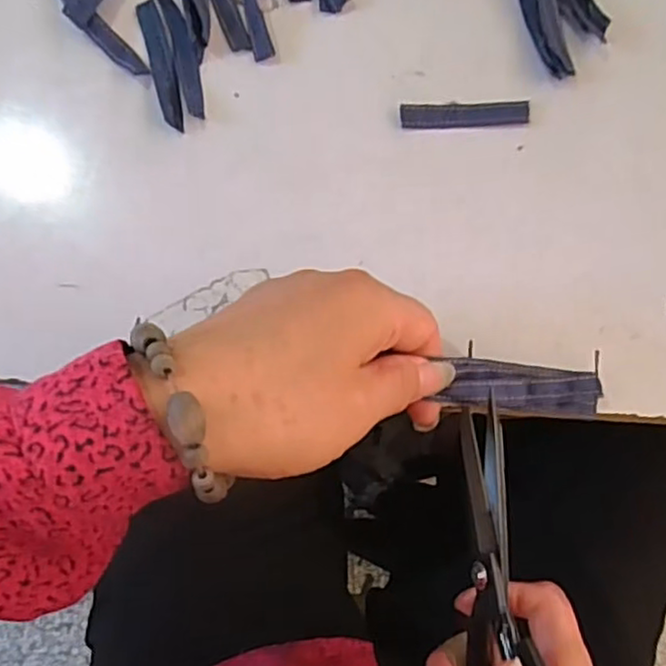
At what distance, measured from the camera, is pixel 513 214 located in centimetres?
30.0

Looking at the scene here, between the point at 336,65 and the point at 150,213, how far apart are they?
10.6 cm

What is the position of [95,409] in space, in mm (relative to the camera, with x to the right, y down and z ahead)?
(-65, 21, 187)

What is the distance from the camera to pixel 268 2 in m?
0.313

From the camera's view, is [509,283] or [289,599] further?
[289,599]

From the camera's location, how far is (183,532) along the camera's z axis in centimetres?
52.6

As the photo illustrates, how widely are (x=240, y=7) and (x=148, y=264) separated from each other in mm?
121

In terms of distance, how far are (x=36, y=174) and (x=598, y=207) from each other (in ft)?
0.814

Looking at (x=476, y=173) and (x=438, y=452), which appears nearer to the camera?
(x=476, y=173)

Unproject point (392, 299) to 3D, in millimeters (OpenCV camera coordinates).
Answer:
(21, -11, 233)

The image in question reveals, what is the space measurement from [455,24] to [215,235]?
14.5 centimetres

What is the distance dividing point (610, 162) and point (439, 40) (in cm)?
9.5

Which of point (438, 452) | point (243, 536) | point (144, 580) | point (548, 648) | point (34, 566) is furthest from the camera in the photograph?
point (438, 452)

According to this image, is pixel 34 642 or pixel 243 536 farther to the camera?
pixel 34 642

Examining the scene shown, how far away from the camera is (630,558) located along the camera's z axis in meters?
0.506

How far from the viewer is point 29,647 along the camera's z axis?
1.031 meters

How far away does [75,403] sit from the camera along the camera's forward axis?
0.188 meters

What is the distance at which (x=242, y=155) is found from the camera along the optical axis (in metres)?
0.305

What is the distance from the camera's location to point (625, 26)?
0.309 metres

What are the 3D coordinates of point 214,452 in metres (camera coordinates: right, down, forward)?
(-0.034, 0.035, 0.193)

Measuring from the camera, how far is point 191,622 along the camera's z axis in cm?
52.5

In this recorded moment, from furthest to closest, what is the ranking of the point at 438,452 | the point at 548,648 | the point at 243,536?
the point at 438,452
the point at 243,536
the point at 548,648

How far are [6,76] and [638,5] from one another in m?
0.284
